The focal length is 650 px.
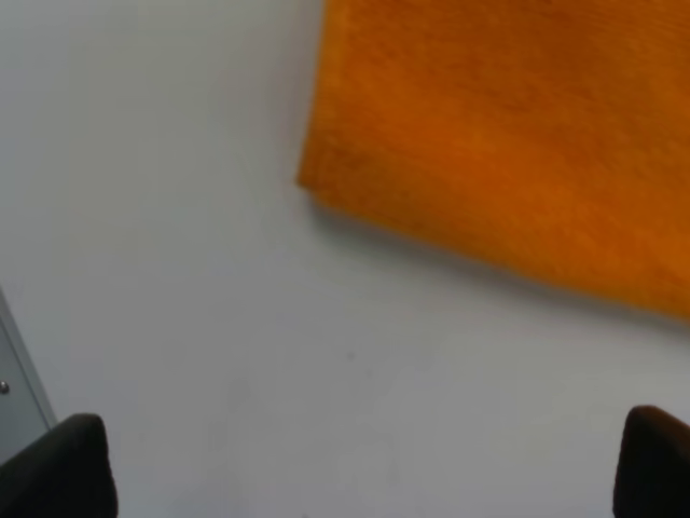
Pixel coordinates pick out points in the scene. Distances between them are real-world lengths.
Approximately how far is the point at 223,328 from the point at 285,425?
38mm

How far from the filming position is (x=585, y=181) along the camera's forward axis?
0.175m

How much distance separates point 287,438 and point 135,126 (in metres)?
0.106

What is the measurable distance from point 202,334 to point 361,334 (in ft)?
0.160

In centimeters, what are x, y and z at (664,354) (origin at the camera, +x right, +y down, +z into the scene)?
(9.2, 2.7, 19.3)

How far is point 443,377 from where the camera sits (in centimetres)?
20.0

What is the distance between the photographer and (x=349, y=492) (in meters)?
0.216

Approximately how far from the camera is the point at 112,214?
0.190 meters

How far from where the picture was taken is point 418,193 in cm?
16.8

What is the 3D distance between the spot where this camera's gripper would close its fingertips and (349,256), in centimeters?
7.6

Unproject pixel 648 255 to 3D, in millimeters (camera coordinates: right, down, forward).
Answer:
(81, -1, 178)

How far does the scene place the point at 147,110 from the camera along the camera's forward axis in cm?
18.1

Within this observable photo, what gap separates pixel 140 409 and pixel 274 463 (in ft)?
0.152

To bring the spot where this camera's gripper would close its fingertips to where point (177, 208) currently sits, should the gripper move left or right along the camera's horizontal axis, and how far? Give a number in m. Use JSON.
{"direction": "left", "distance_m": 0.051}

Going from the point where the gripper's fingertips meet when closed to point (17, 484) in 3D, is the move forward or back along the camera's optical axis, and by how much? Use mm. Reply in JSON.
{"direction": "back", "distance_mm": 29}

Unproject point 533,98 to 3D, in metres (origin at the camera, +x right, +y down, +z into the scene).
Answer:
(0.048, -0.042, 0.171)

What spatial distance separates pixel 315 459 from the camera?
0.698 ft

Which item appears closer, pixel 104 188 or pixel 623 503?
pixel 623 503

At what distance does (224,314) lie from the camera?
198mm

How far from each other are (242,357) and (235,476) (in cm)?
4.4

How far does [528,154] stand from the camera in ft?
0.568

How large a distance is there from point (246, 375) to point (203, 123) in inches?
3.04

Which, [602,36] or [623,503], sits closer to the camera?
[623,503]

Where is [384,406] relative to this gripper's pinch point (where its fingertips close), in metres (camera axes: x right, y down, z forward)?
(0.009, 0.016, 0.084)
